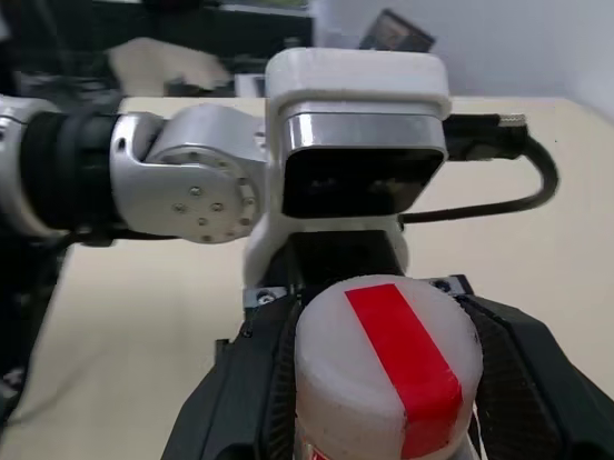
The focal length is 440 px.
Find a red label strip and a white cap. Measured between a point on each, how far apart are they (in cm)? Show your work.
Red label strip: pixel (428, 389), depth ≈ 7.7 cm
White cap: pixel (389, 352), depth ≈ 8.2 cm
Offset across the image ≈ 0.8 cm
Depth offset = 8.2 - 7.7 = 0.5 cm
Straight-line distance = √(offset across the image² + depth offset²) = √(0.8² + 0.5²) = 0.9 cm
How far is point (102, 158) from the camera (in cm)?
18.8
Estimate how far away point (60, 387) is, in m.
0.27
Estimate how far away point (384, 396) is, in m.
0.07
